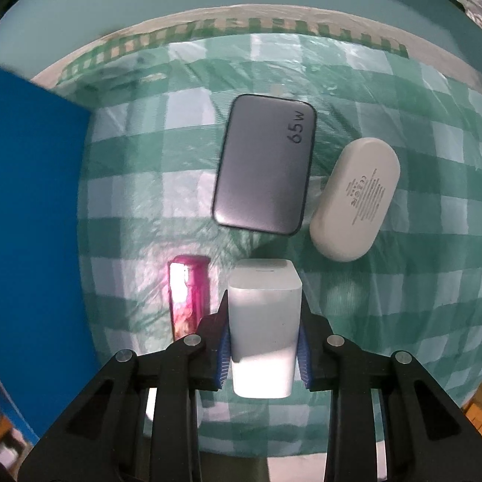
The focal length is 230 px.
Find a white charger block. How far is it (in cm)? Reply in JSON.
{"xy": [263, 326], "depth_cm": 8.6}
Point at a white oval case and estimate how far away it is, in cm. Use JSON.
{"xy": [355, 204], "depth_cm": 10.9}
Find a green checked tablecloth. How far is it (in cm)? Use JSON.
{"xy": [422, 297], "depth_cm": 14.1}
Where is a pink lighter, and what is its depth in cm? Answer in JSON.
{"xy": [188, 297], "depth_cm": 13.4}
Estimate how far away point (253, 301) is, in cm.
8.5
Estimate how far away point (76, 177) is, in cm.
13.1
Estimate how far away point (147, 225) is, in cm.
13.9
